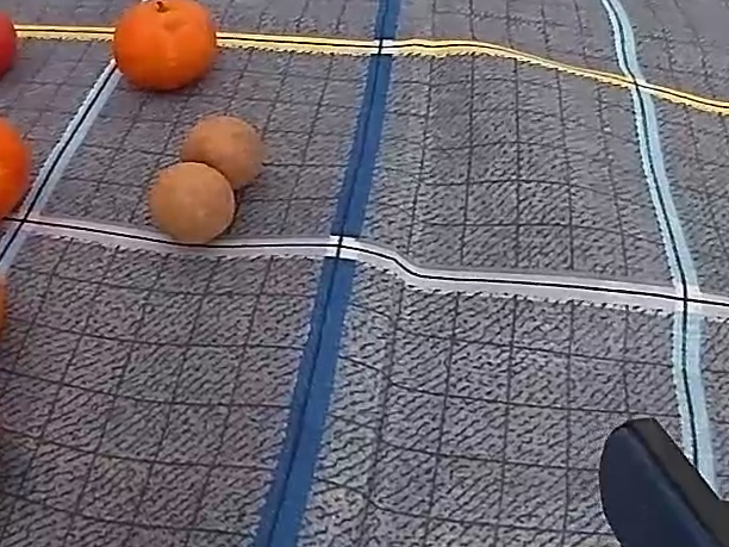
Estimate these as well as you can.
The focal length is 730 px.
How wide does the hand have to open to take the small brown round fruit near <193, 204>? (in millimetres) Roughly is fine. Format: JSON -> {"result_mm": 26}
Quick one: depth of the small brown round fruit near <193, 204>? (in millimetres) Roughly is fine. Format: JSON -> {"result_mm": 208}
